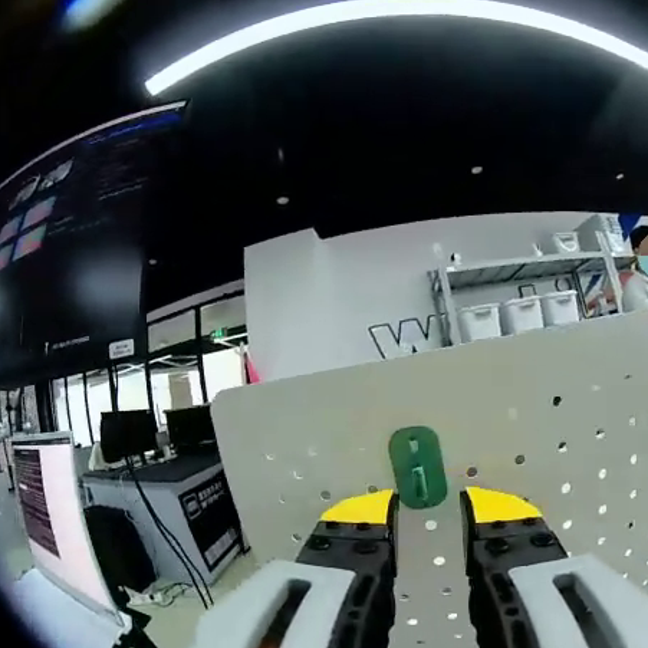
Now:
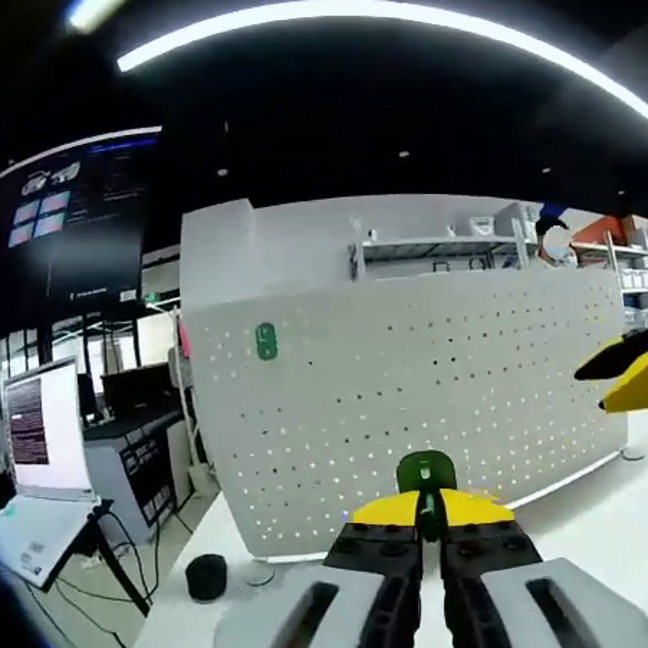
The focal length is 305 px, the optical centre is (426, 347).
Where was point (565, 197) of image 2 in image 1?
[638, 203]
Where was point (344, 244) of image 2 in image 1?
[424, 270]
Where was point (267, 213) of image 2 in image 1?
[337, 243]
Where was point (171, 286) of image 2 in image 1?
[238, 322]
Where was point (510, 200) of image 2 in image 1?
[588, 213]
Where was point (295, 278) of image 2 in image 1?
[373, 310]
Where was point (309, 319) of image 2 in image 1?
[523, 412]
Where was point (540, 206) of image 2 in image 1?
[616, 216]
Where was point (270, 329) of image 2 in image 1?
[427, 443]
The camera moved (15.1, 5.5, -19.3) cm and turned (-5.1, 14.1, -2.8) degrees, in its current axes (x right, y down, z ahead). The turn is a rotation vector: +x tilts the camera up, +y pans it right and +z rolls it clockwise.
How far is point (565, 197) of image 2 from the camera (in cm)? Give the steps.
Match in image 1: (638, 203)
Lens distortion: too large to triangulate
Depth by eye ≈ 340.4 cm
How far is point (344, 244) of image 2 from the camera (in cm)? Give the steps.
Match in image 1: (424, 270)
Lens distortion: too large to triangulate
Depth by eye ≈ 281.4 cm
